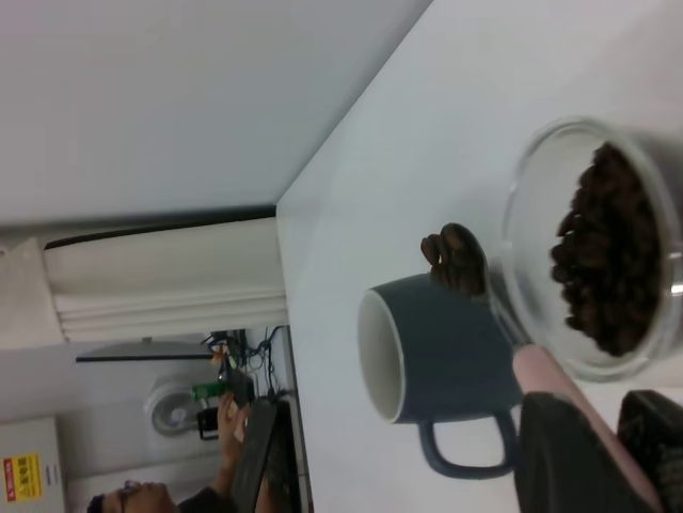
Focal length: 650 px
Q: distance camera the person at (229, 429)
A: 220.0 cm
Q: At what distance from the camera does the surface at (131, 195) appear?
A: 87.6 cm
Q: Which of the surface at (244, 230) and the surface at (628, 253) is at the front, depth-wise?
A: the surface at (628, 253)
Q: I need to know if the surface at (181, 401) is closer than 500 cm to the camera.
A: yes
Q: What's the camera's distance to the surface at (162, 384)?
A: 288.7 cm
